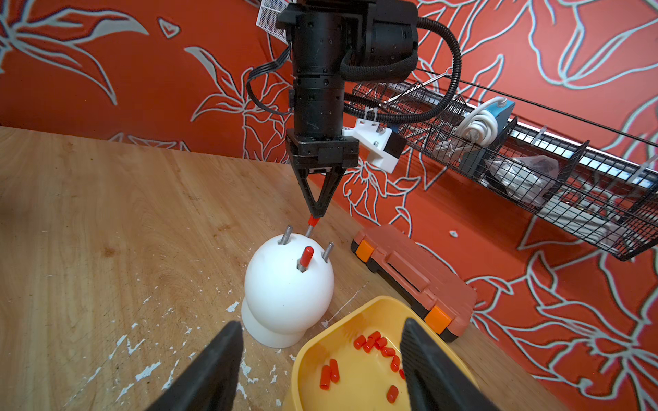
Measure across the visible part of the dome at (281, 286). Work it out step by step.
True size ≈ 10.7 cm
Edge pixels: (252, 257), (316, 321)
Size in the image = √((316 - 252)² + (321 - 257)²) = 91 px
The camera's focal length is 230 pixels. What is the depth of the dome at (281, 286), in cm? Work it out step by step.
Distance = focal length · true size / size in the image = 230 · 10.7 / 91 = 27.0 cm
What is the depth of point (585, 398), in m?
0.473
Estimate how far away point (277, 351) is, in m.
0.292
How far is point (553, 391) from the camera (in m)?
0.502
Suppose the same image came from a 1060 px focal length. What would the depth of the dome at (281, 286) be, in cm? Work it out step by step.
Distance = focal length · true size / size in the image = 1060 · 10.7 / 91 = 124.6 cm
